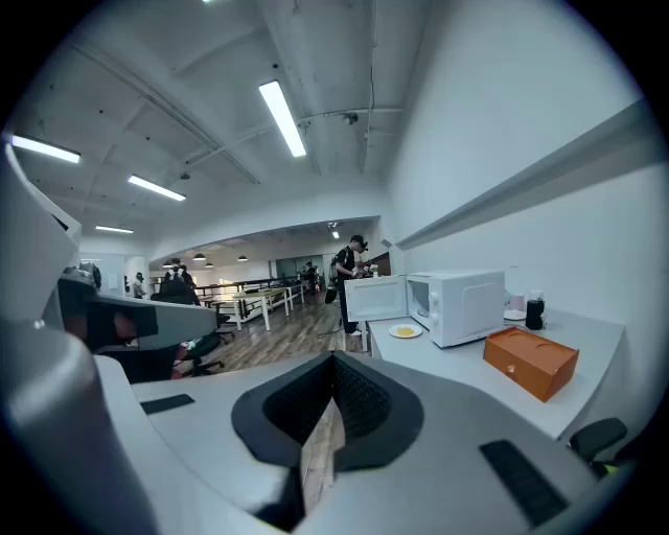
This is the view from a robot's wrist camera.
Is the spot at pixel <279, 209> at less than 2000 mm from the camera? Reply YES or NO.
NO
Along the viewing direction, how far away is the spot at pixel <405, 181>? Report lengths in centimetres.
206.6 cm
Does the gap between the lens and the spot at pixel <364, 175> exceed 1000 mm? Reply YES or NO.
YES
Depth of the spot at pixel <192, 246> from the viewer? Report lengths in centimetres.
341.8 cm
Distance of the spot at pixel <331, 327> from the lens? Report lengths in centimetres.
288.9 cm
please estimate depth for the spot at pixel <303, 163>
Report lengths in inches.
116.9 in
